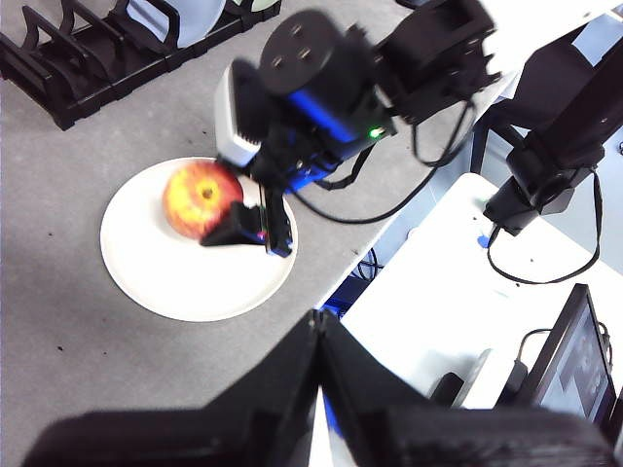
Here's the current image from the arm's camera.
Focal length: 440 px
| the apple located at (200, 197) → the plate located at (166, 282) length | 10.9 cm |
| the white desk located at (458, 293) → the point at (211, 212) length | 31.2 cm |
| the point at (348, 126) → the rack located at (68, 68) length | 39.9 cm |
| the point at (284, 131) → the point at (205, 282) length | 20.4 cm |
| the point at (47, 354) → the point at (562, 266) length | 60.5 cm |
| nearer item, the point at (404, 405) vs the rack located at (68, 68) | The point at (404, 405) |
| lens-to-apple located at (200, 197) distance | 39.4 cm |
